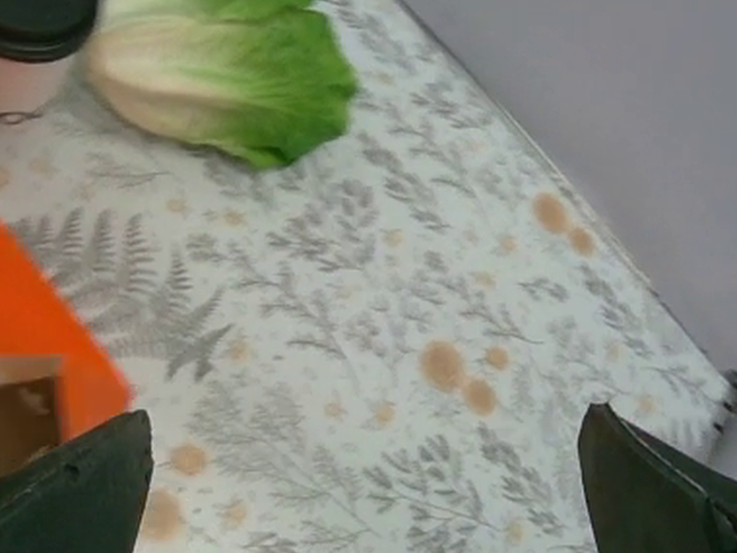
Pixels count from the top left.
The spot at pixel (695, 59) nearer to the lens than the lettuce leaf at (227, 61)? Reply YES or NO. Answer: NO
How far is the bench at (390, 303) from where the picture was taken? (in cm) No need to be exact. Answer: approx. 58 cm
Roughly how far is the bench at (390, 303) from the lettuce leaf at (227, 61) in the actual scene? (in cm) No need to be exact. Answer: approx. 21 cm
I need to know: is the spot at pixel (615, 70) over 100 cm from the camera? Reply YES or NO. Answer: NO
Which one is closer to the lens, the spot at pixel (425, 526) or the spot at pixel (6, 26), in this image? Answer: the spot at pixel (6, 26)
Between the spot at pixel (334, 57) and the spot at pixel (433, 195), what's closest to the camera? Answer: the spot at pixel (334, 57)
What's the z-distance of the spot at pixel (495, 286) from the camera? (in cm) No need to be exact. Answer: approx. 64 cm
